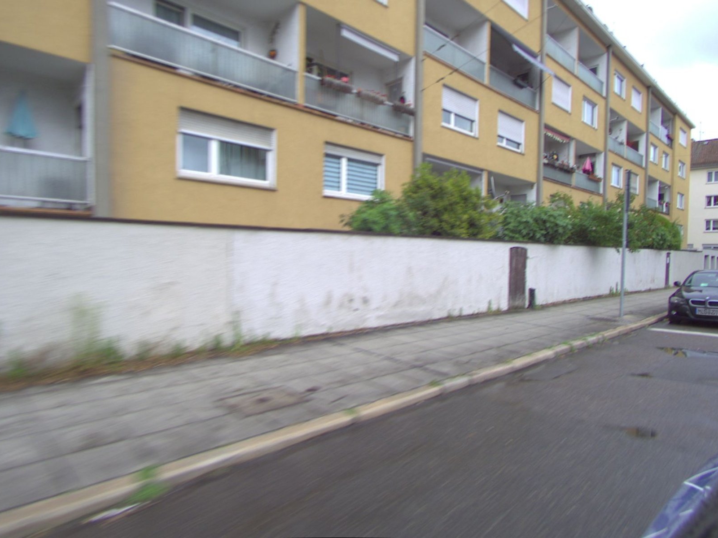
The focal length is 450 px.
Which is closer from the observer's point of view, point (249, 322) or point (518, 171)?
point (249, 322)

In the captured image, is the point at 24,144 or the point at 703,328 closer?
the point at 24,144

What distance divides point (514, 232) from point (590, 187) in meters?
15.3

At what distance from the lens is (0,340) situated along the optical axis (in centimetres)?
444

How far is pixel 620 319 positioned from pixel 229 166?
397 inches

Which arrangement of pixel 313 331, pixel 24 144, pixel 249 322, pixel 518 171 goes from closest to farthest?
pixel 249 322, pixel 313 331, pixel 24 144, pixel 518 171

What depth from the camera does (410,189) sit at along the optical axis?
10.6 meters

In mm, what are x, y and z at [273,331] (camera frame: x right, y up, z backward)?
(-1327, -930, -6854)

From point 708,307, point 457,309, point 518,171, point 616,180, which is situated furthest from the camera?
point 616,180

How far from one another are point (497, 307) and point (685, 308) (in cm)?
470

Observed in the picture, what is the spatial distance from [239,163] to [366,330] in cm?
511

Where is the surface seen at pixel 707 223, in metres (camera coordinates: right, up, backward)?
(43.32, 5.48, -57.17)

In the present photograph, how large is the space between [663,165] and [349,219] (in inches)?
1471

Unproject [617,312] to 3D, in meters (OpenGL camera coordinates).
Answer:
(7.15, -1.16, -12.65)

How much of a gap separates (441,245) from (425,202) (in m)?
0.99

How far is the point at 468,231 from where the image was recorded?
11513 mm

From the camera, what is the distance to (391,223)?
8867 mm

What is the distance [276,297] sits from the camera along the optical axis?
6.87 metres

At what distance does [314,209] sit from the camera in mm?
11416

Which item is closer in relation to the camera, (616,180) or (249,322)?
(249,322)

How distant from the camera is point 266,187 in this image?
10.5 m

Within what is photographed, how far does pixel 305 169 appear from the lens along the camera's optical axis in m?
11.2

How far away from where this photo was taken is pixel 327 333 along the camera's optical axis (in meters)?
7.58
